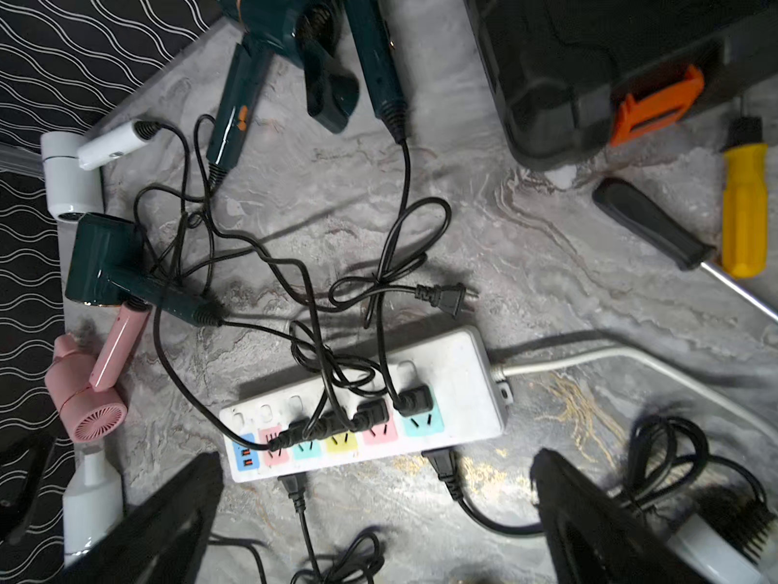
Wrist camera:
Prompt: I need to line up with the black plug near [441, 457]. How far sideways? Reply in plain English.
Response: 0.049 m right or so.

Prompt: Given the gripper's current pointing direction, how far ahead of the fingertips is the black plug near [441, 457]? Reply in plain English.
Response: 0.120 m in the pointing direction.

Prompt: Determine the left-right offset of the black case near [568, 53] from the fingertips. Reply in plain English.
Response: Something like 0.104 m right.

